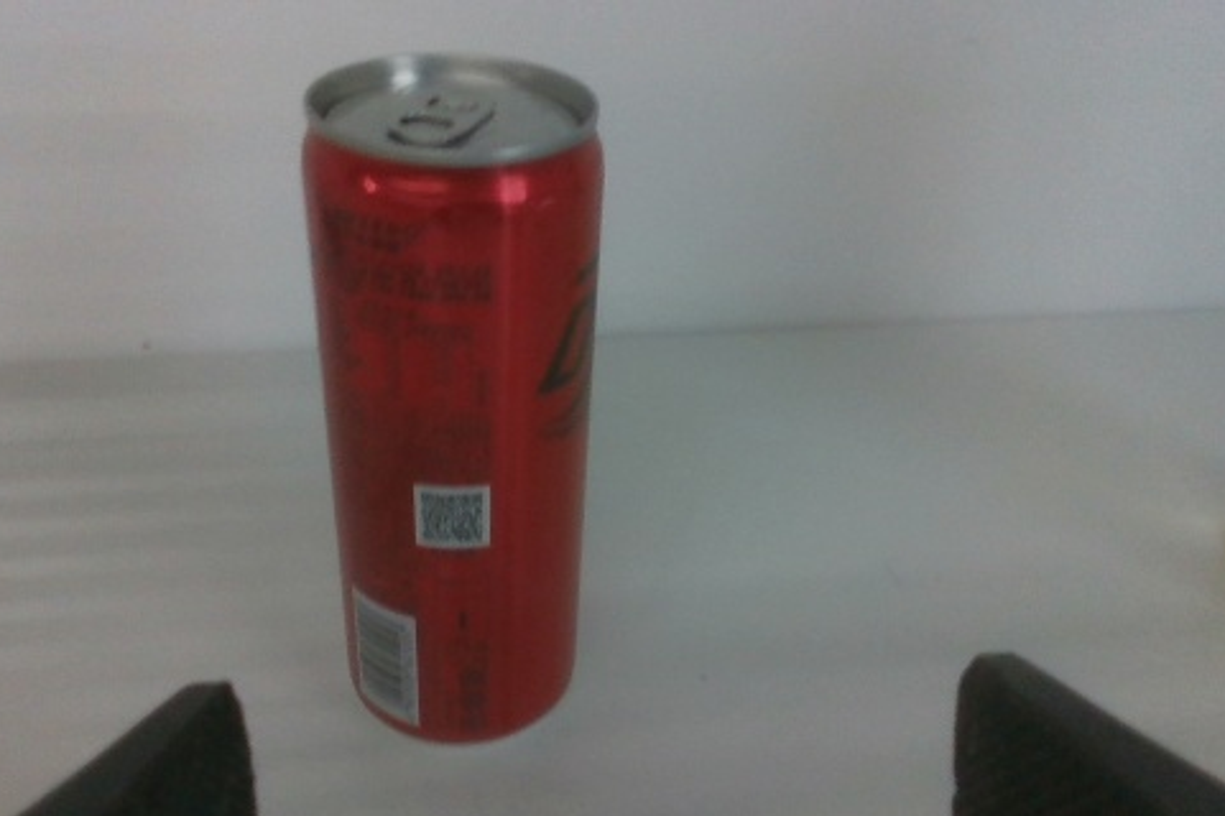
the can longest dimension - 148 millimetres
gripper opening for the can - 52 millimetres
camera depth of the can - 183 millimetres
